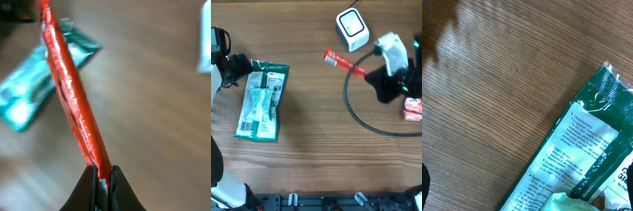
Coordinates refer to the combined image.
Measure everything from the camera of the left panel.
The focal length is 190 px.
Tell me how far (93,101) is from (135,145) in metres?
0.14

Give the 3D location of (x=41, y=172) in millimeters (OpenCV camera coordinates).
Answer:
(-141, 148, 415)

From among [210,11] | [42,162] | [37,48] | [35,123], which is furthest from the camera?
[37,48]

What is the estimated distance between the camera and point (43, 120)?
449 mm

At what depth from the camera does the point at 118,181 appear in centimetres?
7.5

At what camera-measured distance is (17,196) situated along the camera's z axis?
0.41 meters

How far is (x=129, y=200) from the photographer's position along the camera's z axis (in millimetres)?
62

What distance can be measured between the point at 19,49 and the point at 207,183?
0.55 m

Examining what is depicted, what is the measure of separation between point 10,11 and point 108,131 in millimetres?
297

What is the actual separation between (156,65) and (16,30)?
0.42 metres

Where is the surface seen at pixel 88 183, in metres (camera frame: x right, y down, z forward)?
(-0.006, 0.030, 0.073)

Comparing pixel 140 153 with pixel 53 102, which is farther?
pixel 53 102

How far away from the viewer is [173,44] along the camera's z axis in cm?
43.1

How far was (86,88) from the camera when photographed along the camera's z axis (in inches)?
17.62

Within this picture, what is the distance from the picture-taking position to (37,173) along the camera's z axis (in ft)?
1.37

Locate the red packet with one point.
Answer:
(74,93)

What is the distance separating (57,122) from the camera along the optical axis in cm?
43.9
